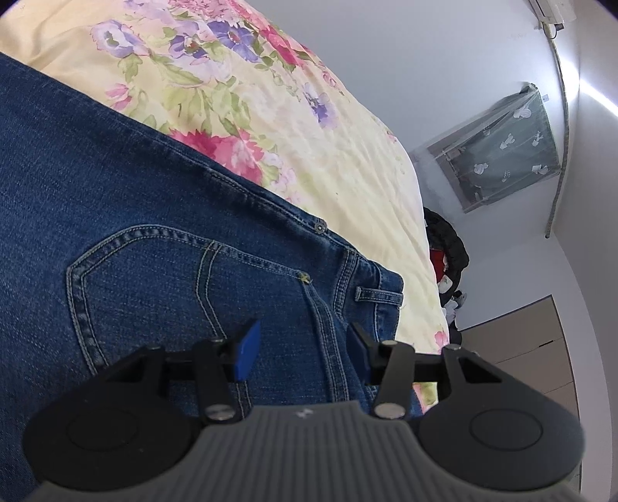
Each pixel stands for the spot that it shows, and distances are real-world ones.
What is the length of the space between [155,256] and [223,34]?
0.36 meters

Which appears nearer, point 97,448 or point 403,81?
point 97,448

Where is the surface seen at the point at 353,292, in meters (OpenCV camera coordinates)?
(0.042, 0.029, 0.254)

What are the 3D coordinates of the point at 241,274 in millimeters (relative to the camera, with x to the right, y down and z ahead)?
(-42, 9, 184)

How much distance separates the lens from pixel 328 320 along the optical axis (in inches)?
8.51

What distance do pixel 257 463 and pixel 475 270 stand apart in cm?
308.1

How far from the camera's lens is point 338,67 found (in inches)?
55.46

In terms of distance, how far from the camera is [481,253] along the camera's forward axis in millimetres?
2515

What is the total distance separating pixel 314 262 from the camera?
239mm

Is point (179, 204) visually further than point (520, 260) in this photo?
No

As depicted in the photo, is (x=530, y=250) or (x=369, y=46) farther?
(x=530, y=250)

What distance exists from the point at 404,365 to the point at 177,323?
0.12m

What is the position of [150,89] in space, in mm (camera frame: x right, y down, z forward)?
(-130, -143, 185)

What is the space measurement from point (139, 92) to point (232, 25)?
11.35 inches

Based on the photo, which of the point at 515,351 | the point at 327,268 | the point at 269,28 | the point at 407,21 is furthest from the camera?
the point at 515,351

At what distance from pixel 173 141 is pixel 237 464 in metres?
0.21

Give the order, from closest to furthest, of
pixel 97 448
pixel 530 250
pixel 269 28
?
pixel 97 448
pixel 269 28
pixel 530 250

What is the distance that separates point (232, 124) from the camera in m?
0.24

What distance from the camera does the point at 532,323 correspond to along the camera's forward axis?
6.371ft

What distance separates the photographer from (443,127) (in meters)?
1.64

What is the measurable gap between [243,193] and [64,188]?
128mm

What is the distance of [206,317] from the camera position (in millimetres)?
155

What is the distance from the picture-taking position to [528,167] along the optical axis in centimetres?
170.2
